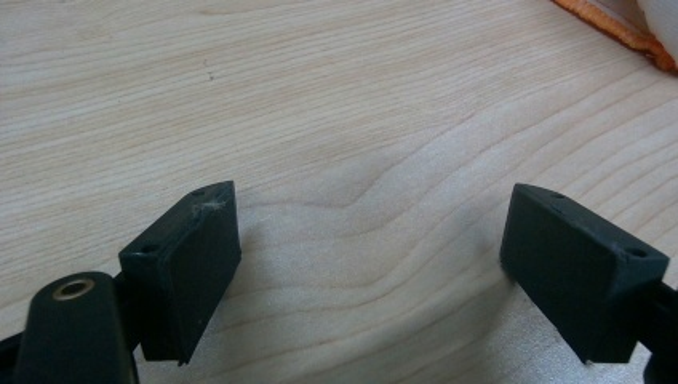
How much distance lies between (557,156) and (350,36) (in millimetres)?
92

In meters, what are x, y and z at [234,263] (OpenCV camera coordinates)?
(-0.028, 0.019, 0.092)

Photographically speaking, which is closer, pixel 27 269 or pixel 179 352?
pixel 179 352

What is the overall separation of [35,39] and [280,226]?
0.138 m

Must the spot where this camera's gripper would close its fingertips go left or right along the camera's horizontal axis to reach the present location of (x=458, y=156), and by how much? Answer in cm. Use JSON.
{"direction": "right", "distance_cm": 3.1}

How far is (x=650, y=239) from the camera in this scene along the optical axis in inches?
4.13

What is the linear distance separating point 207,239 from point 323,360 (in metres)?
0.045

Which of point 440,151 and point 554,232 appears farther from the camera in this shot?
point 440,151

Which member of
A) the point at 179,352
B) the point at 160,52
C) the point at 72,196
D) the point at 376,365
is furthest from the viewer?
the point at 160,52

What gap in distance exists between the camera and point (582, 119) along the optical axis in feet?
0.412

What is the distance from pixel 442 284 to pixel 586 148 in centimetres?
7.3

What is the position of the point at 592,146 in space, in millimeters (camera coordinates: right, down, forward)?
(88, -16, 120)

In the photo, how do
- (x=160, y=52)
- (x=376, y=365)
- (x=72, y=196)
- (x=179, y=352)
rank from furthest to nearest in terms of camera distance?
(x=160, y=52), (x=72, y=196), (x=376, y=365), (x=179, y=352)

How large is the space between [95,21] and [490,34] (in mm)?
170

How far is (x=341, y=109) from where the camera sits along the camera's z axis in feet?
0.417

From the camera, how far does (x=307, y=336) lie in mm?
93

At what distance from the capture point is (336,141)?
0.121m

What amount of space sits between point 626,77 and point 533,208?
10.2cm

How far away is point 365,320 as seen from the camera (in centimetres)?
9.4

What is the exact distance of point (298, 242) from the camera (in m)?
0.104

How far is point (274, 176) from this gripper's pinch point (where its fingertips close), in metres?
0.033

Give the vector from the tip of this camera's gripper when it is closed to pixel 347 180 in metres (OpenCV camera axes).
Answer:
(-0.007, -0.011, 0.001)

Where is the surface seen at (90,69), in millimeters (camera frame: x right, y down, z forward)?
(-99, -49, 137)

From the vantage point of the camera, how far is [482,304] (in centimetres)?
9.6

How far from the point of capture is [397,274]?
100 mm

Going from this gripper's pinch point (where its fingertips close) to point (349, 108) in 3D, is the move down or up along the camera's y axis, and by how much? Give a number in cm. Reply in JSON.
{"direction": "up", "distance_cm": 3.8}
